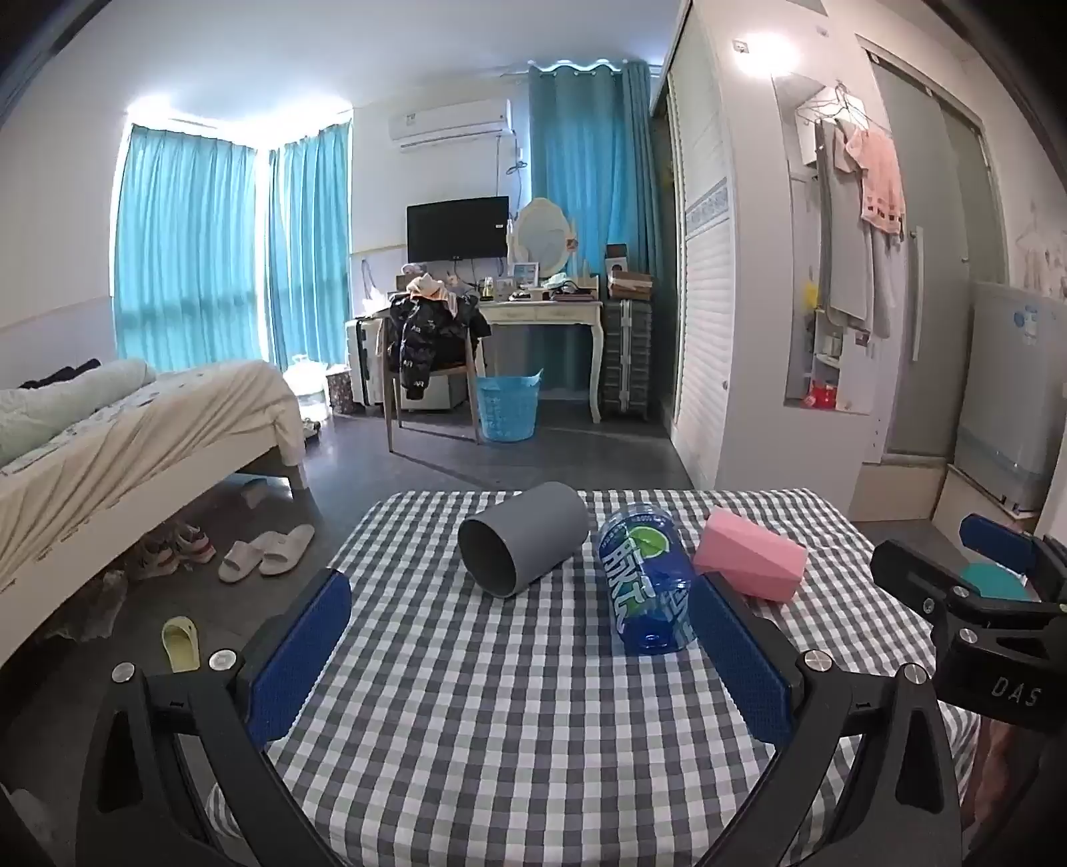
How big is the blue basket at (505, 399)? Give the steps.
Physical span ≈ 33.6 cm
Edges: (509, 376), (514, 440)
Apparent span = sqrt((514 - 509)^2 + (440 - 376)^2) = 64 px
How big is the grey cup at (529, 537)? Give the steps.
Physical span ≈ 11.7 cm
Edges: (467, 568), (587, 509)
Apparent span = sqrt((587 - 467)^2 + (568 - 509)^2) = 134 px
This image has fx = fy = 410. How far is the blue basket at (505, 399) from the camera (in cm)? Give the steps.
Distance from the camera = focal length * physical span / apparent span = 410 * 33.6 / 64 = 215.2 cm
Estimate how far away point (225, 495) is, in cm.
151.0
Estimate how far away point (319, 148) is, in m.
2.484
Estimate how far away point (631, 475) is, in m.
1.738
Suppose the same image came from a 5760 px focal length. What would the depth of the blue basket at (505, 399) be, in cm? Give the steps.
Distance from the camera = focal length * physical span / apparent span = 5760 * 33.6 / 64 = 3024.0 cm
